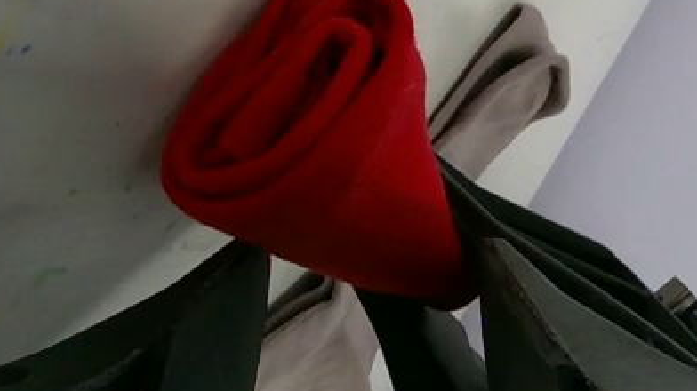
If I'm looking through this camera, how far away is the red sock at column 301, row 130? The red sock at column 301, row 130 lies at roughly 11.8 centimeters from the camera.
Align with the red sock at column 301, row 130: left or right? Relative to the end effector, the red sock at column 301, row 130 falls on the left.
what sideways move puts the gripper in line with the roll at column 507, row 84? With respect to the gripper tips, the lateral displacement of the roll at column 507, row 84 is 4.4 centimeters to the right.
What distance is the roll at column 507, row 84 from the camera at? The roll at column 507, row 84 has a depth from the camera of 26.0 centimeters.
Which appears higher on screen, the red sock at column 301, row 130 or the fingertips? In the photo, the red sock at column 301, row 130 appears higher than the fingertips.
